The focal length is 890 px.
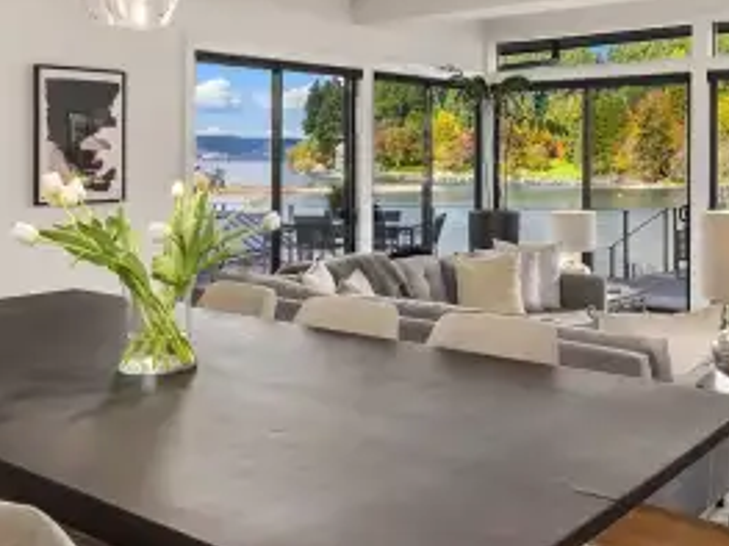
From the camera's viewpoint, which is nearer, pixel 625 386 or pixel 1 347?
pixel 625 386

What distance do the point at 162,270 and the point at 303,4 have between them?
5.59 meters

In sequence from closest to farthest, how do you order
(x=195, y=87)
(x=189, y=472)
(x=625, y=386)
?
(x=189, y=472), (x=625, y=386), (x=195, y=87)

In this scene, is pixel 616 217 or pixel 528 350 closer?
pixel 528 350

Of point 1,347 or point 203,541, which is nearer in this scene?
point 203,541

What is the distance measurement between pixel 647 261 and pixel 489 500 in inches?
293

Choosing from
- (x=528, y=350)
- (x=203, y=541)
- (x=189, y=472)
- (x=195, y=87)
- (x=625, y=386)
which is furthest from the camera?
(x=195, y=87)

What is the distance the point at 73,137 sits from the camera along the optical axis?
20.0 ft

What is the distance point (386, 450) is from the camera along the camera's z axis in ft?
5.25

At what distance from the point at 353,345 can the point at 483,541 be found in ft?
4.42

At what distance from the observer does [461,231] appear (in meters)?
9.17

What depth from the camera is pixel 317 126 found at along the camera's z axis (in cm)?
795

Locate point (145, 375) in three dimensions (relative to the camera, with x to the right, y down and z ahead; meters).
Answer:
(-0.50, 0.24, 2.22)

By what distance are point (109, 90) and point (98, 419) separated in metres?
4.80

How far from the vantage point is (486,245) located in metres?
8.06

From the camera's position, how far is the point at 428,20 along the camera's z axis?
801 centimetres

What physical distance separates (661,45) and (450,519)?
7.28 meters

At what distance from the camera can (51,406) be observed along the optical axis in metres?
1.99

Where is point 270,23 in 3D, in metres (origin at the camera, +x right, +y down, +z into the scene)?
(-0.73, -2.02, 7.16)

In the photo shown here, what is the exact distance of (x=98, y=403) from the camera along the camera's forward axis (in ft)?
6.55

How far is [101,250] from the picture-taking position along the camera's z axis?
2.20 m

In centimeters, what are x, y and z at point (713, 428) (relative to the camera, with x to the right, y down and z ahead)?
(67, 30, 165)

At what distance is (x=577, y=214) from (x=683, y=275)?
5.04 feet
